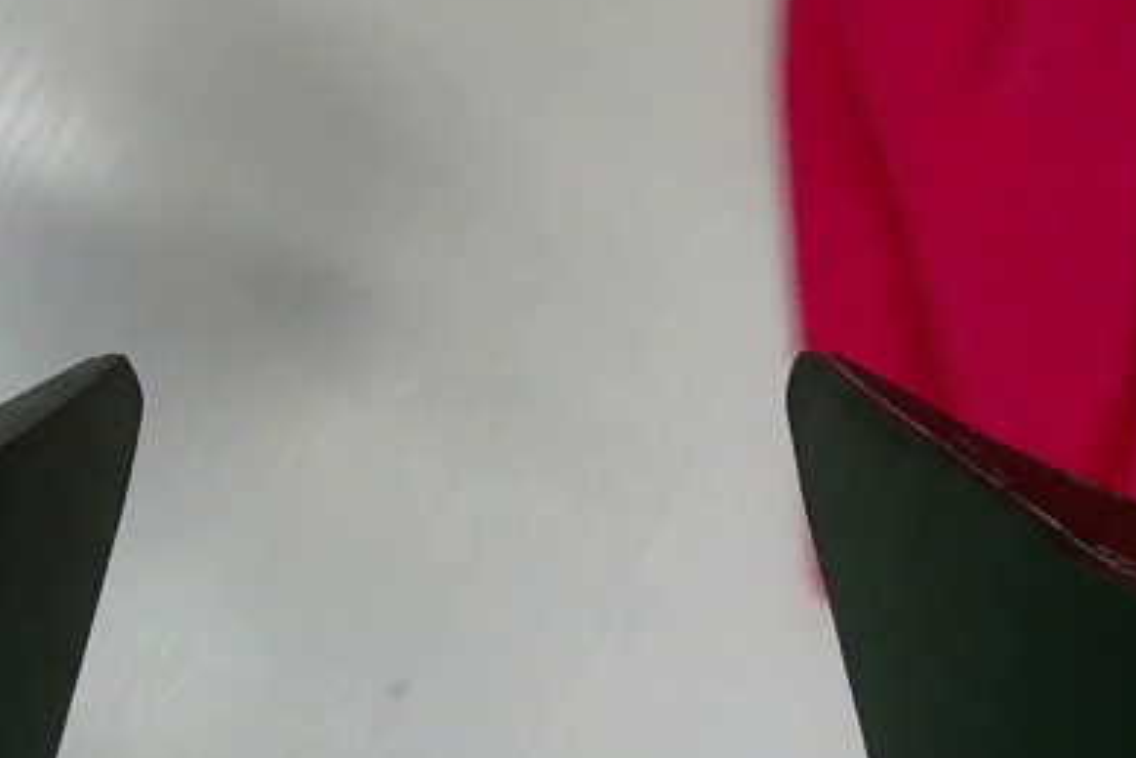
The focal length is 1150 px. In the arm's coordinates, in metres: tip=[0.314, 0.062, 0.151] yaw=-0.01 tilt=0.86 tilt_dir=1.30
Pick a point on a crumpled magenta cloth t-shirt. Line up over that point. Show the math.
Crumpled magenta cloth t-shirt: at (1052, 30)
Spot straight below the gripper: (305, 289)
Gap right in the image: about 0.204 m
Gap up in the image: about 0.067 m
Image right, in the arm's axes = (cos(yaw), sin(yaw)) = (cos(-0.01), sin(-0.01)) = (1.000, -0.010)
Image up, in the arm's axes = (-sin(yaw), cos(yaw)) = (0.010, 1.000)
Move = gap right * image right + gap up * image up = 0.204 * (1.000, -0.010) + 0.067 * (0.010, 1.000) = (0.205, 0.065) m
New position = tip + move = (0.314, 0.062) + (0.205, 0.065) = (0.519, 0.127) m
Length of the move = sqrt(0.205^2 + 0.065^2) = 0.215 m
Lined up to begin with (within 0.02 m)? 0.215 >= 0.02, so no
